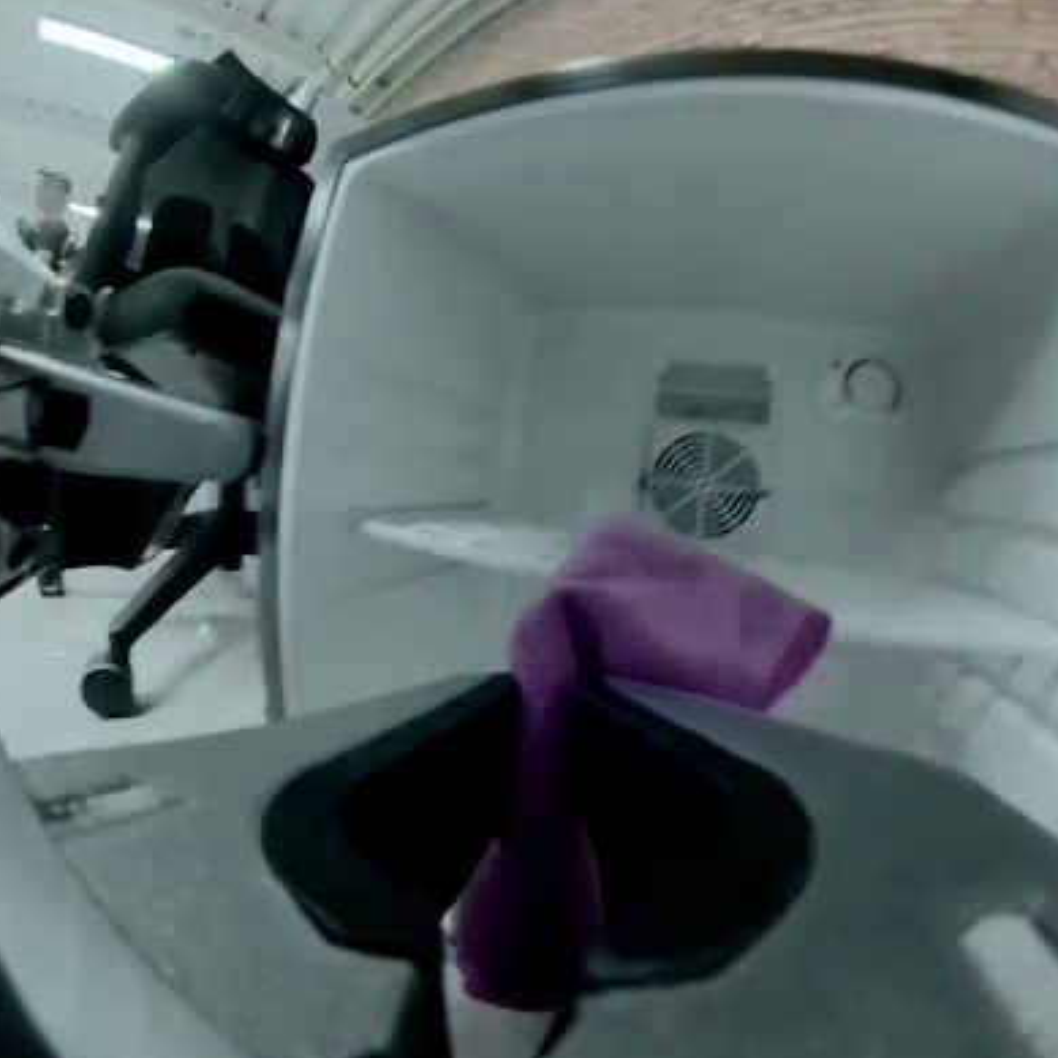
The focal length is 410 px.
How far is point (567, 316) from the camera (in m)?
0.355
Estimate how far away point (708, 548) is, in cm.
29.5
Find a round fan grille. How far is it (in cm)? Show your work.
Position in the image: (703, 485)
Opposite edges: (666, 446), (745, 524)
Size in pixels = sqrt((745 - 666)^2 + (524 - 446)^2) = 111 px
Real size: about 8.4 cm
Distance = focal length * real size / size in pixels = 410 * 8.4 / 111 = 31.0 cm
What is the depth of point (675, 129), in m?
0.136
